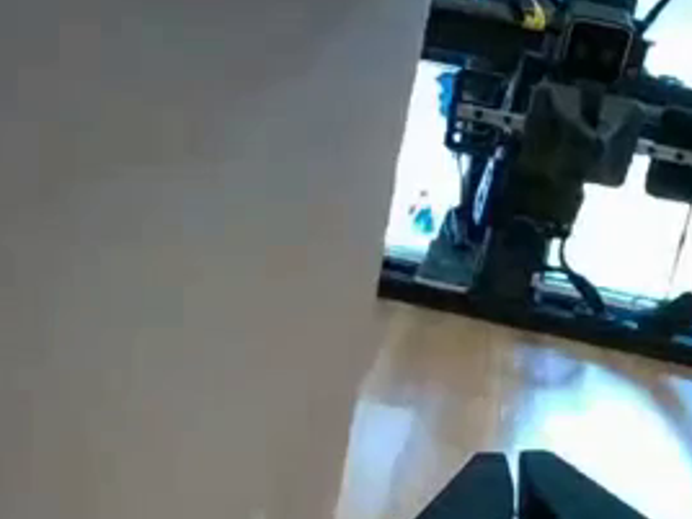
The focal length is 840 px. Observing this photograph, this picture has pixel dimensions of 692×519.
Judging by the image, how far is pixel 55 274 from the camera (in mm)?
143

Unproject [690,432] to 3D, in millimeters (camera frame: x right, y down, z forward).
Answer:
(233, 116, 535)

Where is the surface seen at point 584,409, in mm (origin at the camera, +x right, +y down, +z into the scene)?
(161, 101, 544)

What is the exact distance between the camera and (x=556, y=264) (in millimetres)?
728

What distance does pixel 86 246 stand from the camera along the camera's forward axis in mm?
150

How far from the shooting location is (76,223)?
0.145 meters

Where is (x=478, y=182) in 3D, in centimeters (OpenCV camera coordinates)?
(11.8, -6.7, 73.2)

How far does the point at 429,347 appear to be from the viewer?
61.3 cm

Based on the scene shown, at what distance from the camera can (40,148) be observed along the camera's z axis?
13.2cm

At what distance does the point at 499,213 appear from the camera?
716 mm

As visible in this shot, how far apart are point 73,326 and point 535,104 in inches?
18.50

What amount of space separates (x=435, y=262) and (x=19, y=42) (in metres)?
0.632

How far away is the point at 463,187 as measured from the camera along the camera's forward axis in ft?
2.431

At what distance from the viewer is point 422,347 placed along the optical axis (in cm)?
61.1
